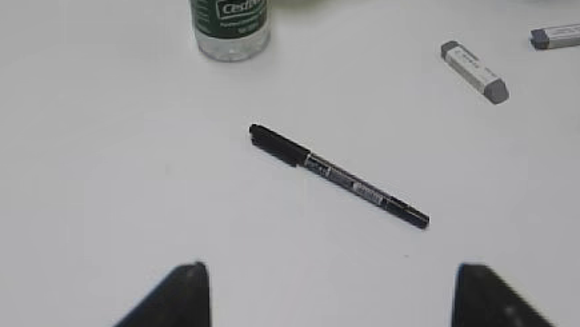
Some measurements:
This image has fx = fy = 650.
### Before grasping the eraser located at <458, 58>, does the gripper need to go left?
no

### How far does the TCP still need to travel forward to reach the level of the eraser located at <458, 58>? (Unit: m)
around 0.399 m

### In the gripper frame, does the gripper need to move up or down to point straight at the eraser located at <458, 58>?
down

